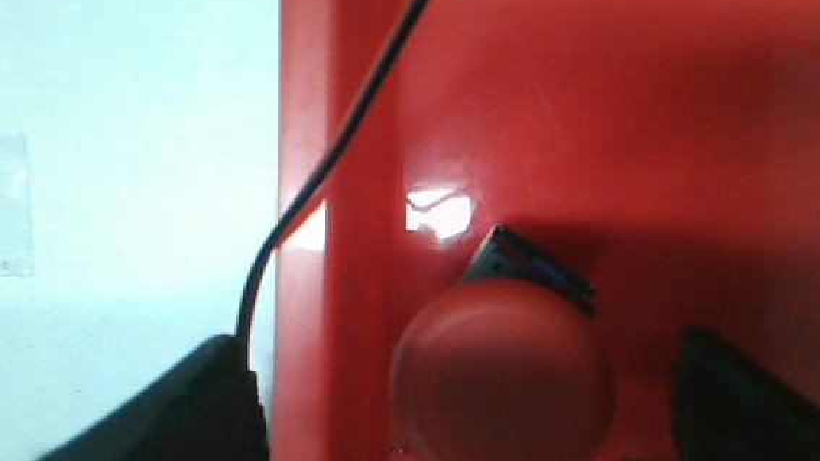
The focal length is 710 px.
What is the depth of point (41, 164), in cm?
19.9
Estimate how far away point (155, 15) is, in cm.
19.5
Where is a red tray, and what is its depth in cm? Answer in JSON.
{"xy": [694, 80], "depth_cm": 18.8}
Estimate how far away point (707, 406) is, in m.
0.101
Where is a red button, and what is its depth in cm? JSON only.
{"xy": [502, 405], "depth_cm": 11.8}
